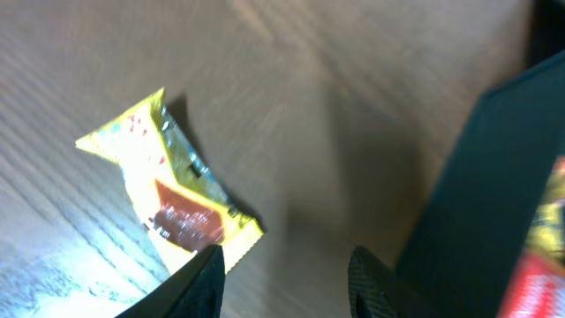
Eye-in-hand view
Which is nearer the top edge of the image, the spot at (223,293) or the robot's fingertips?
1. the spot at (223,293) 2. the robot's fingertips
2.

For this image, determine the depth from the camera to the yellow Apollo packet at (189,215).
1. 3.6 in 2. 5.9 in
2.

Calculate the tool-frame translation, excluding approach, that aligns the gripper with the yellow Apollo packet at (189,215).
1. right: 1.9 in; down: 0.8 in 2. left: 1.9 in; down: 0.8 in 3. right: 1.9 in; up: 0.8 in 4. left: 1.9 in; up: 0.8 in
2.

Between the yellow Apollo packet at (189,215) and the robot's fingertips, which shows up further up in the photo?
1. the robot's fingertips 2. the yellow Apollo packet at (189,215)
2.

